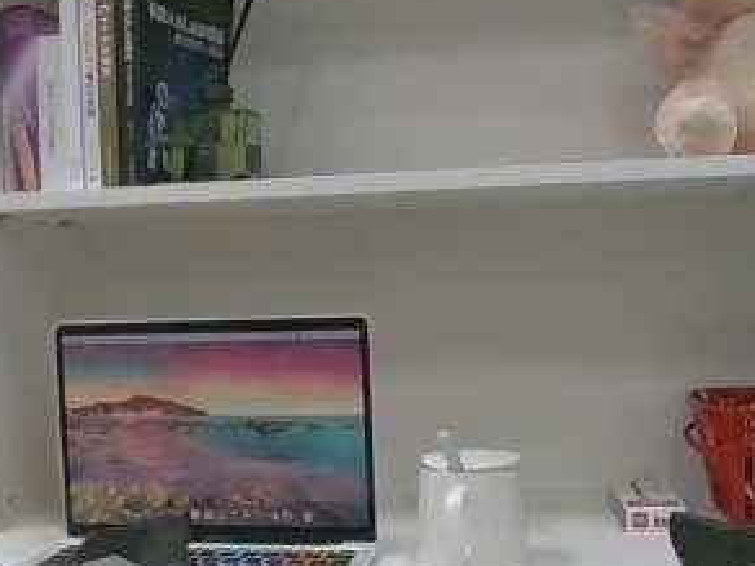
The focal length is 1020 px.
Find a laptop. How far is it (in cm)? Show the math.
Pixel: (231, 422)
Edges: (62, 473), (370, 466)
Size in pixels = √((370 - 62)² + (473 - 466)²) = 308 px
True size ≈ 29.6 cm
Distance = focal length · true size / size in pixels = 1020 · 29.6 / 308 = 98.0 cm
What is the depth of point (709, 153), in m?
0.921
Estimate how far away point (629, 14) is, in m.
1.132
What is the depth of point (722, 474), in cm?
96.8
